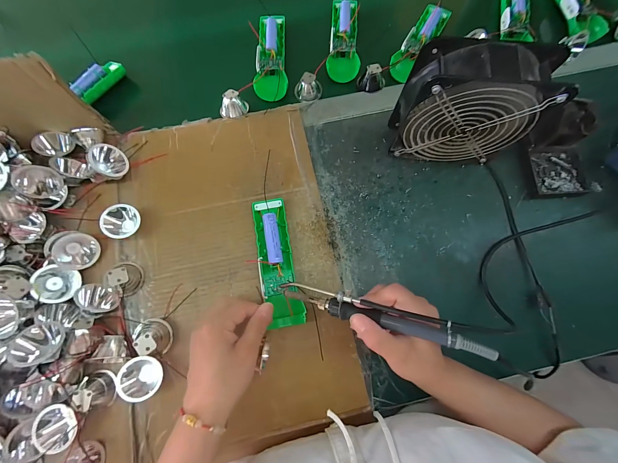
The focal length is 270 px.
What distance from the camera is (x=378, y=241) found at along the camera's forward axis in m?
0.363

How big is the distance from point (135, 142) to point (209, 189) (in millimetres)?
125

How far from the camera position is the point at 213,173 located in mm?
376

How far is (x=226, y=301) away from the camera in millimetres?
288

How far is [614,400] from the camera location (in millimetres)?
777

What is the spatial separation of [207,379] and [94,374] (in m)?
0.176

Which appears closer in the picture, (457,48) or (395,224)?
(457,48)

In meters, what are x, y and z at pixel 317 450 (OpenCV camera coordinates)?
(0.008, 0.196, 0.238)

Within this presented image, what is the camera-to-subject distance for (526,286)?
0.345m

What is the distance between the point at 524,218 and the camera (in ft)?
1.163

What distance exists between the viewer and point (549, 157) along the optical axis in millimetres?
357

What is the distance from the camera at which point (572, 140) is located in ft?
1.084

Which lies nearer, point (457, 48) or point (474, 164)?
point (457, 48)

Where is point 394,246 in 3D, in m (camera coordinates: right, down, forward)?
(0.116, 0.020, 0.361)

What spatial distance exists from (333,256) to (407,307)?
12.9 centimetres

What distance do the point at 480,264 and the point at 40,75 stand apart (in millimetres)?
554

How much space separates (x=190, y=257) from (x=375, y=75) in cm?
36.7

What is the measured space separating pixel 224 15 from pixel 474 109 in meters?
0.727

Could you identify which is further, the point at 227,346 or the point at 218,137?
the point at 218,137

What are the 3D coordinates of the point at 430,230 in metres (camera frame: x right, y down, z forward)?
(0.165, -0.001, 0.363)

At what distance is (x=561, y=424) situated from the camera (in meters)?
0.250
